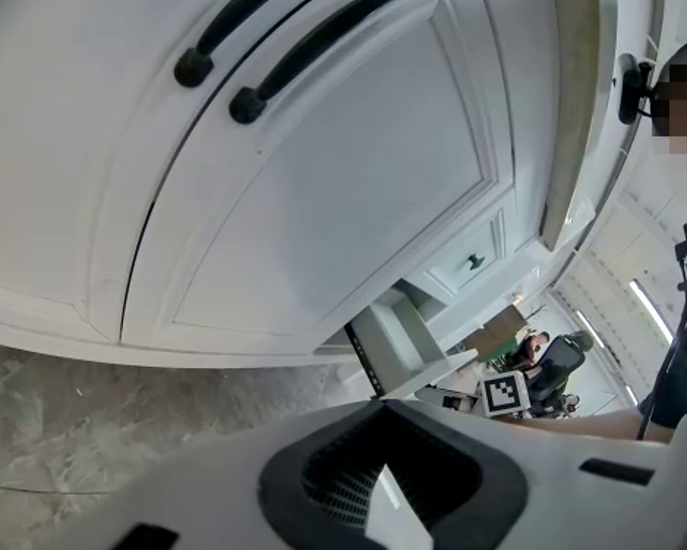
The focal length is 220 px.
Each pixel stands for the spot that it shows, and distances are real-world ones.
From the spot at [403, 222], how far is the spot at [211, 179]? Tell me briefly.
Best guess: 0.191 meters.

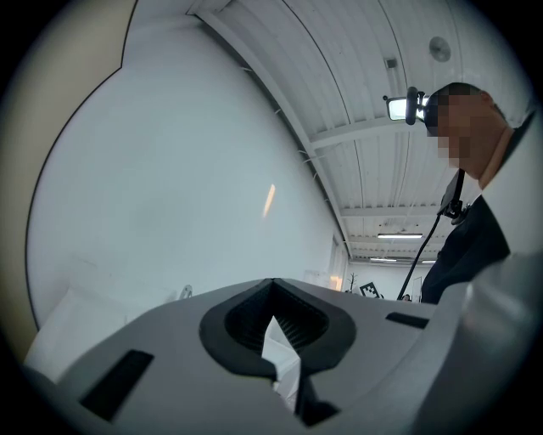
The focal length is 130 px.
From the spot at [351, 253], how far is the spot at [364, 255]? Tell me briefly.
Best guess: 0.572 meters.

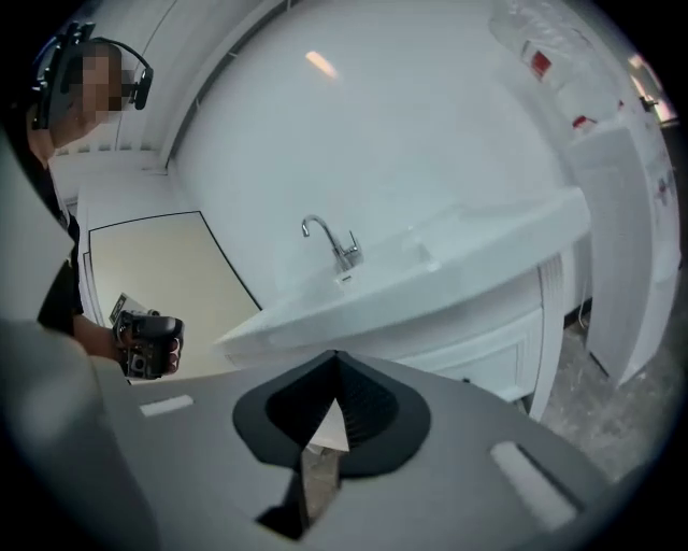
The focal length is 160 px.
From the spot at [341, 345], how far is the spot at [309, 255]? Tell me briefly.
Best guess: 0.593 meters.

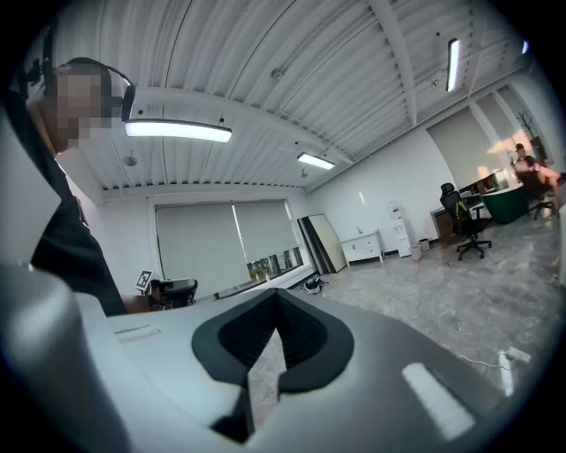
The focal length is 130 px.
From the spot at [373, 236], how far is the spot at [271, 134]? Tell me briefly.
Best guess: 3.257 meters.

